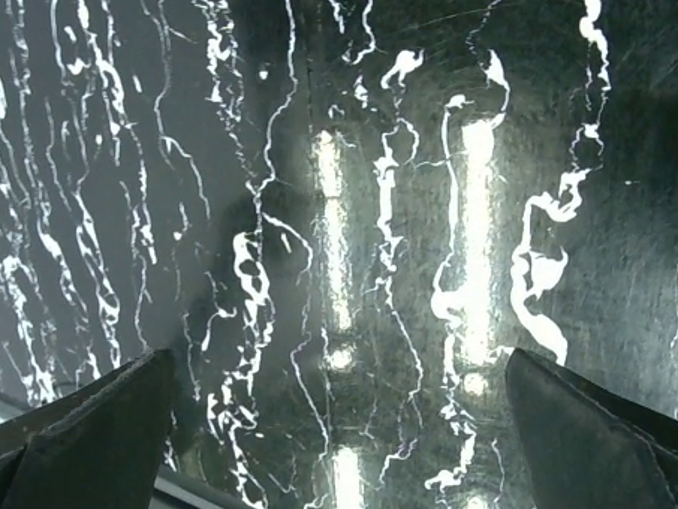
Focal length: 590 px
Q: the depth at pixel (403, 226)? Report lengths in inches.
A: about 11.1 inches
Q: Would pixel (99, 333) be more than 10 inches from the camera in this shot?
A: yes
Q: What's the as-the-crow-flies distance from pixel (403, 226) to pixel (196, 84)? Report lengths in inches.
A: about 5.8 inches
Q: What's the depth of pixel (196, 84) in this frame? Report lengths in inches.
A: about 13.2 inches
